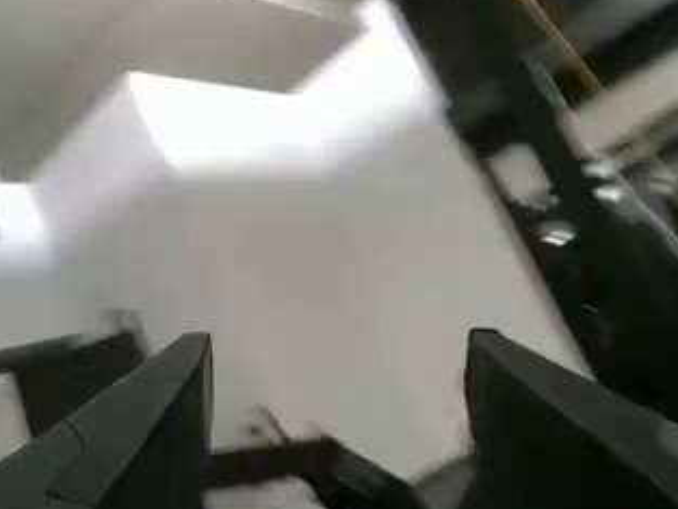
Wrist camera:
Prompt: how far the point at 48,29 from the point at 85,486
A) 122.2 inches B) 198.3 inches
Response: A

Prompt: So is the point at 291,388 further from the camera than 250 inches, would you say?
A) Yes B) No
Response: B

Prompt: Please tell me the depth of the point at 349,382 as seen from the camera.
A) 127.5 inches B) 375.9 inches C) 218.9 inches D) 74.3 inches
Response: A

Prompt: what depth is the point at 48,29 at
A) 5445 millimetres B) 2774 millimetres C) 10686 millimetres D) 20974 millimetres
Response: B

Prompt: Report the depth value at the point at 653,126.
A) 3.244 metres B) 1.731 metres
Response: A

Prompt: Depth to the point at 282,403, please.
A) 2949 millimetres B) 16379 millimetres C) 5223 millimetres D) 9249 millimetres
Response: A

